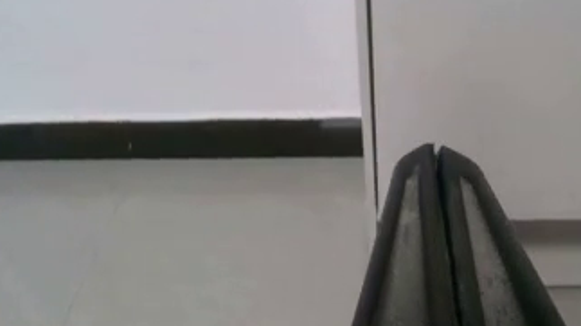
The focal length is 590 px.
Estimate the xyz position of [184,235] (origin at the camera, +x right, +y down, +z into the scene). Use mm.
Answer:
(-154, 108, 900)

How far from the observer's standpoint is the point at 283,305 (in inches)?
31.07

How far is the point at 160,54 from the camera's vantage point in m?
0.916

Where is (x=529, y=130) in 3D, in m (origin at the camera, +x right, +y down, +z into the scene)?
(0.247, -0.034, 0.582)

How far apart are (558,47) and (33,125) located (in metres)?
0.817

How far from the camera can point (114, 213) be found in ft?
3.118

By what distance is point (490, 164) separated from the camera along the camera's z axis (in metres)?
0.613

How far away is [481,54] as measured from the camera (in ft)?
1.751

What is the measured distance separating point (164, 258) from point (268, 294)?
168mm

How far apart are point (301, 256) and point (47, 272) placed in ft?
1.160

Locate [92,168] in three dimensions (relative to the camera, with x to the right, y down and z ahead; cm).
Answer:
(-31.9, 1.1, 102.8)

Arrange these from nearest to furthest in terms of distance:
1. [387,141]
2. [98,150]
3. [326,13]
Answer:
[387,141], [326,13], [98,150]

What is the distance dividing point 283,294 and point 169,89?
14.56 inches

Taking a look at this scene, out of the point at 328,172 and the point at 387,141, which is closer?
the point at 387,141

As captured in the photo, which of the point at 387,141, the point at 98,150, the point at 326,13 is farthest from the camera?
the point at 98,150

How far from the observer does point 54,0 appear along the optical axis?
2.901 ft

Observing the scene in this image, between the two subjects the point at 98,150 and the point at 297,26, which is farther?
the point at 98,150

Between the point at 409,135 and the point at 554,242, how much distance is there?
0.329m

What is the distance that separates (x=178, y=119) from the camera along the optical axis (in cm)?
98.4

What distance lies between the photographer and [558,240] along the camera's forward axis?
0.770m

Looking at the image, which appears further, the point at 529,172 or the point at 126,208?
the point at 126,208

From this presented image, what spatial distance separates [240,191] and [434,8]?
0.519 meters

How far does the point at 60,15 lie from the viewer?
0.897 meters
